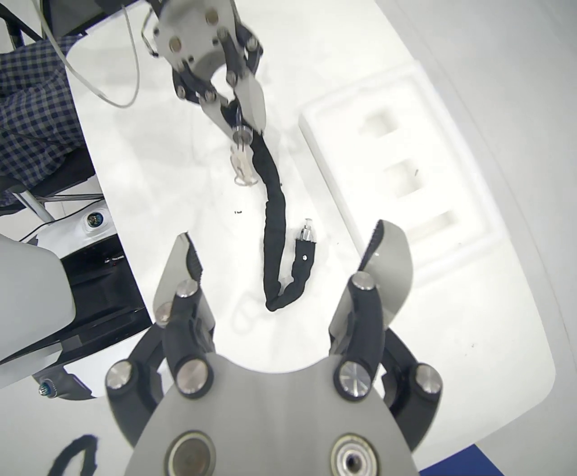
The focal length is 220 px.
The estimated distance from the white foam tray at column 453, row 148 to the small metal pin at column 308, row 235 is 10.4 inches.
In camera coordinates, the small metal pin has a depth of 13.8 inches.
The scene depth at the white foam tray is 12.5 inches.
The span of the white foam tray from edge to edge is 8.9 inches.
